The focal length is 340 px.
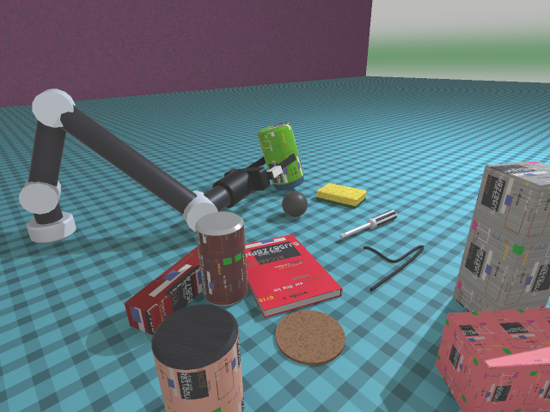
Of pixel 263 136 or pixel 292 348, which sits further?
pixel 263 136

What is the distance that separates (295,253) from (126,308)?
274mm

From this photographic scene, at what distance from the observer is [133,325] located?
17.55 inches

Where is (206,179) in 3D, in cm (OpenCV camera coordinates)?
(-19.8, -7.6, 97.9)

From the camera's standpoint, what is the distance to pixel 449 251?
60.6cm

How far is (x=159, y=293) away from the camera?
449mm

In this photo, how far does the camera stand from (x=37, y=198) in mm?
624

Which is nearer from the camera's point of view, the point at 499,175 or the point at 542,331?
the point at 542,331

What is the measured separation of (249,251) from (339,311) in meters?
0.193

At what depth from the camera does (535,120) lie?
172.8 centimetres

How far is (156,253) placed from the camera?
2.021ft

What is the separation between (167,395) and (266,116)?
1824 millimetres

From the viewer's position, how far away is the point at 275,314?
18.32 inches

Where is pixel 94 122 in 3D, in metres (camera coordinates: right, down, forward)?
(-0.327, -0.152, 0.614)

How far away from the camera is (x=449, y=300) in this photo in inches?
19.18

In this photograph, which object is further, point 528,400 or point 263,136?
point 263,136

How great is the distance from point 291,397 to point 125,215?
0.576 meters

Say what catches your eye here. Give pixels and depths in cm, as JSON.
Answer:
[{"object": "book", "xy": [286, 275], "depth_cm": 52.4}, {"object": "jar", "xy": [280, 150], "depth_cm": 81.3}, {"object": "ball", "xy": [295, 203], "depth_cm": 71.1}]
